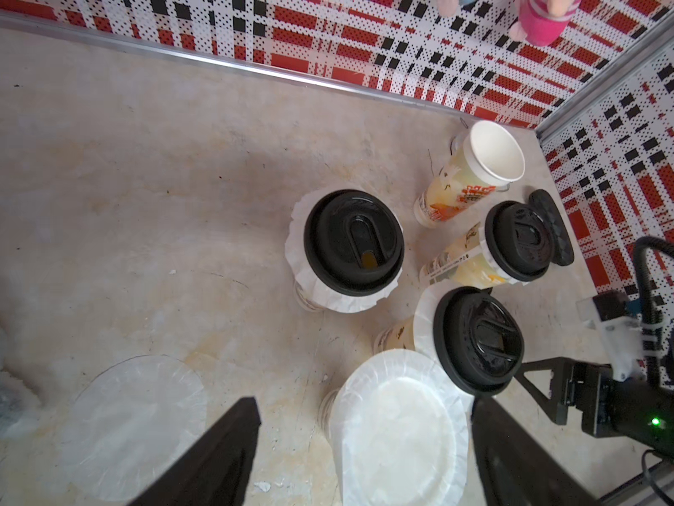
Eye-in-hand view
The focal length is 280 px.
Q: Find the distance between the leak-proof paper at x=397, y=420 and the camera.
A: It's about 210 millimeters away.
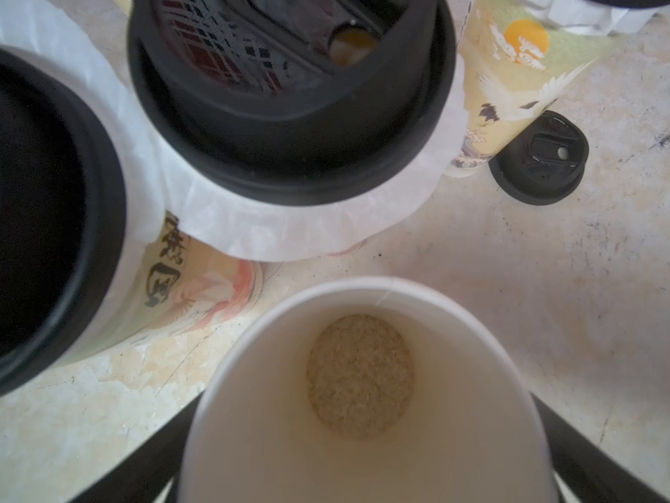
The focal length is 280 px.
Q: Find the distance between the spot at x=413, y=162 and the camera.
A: It's about 82 millimeters away.
